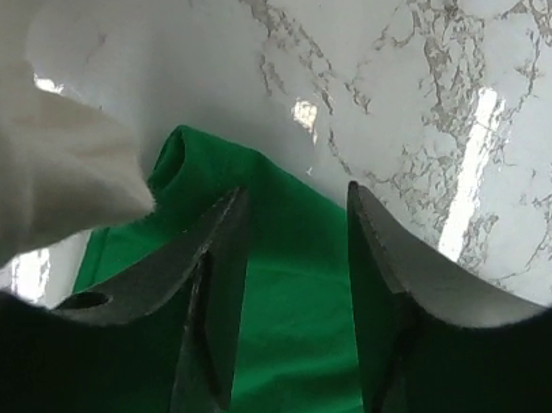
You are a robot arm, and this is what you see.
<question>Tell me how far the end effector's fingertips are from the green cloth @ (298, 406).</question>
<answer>roughly 3.4 in</answer>
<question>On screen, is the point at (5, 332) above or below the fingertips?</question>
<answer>below</answer>
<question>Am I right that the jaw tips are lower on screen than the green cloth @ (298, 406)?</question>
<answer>no</answer>
